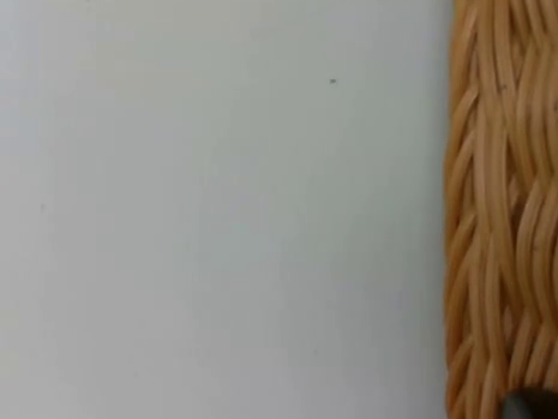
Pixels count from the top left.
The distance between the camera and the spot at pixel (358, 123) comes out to 7.3 in.
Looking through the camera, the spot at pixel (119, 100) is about 6.5 in away.
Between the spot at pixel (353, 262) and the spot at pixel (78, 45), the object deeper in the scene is the spot at pixel (353, 262).
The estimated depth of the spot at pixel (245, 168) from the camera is 7.0 in.
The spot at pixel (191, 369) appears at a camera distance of 6.9 in.
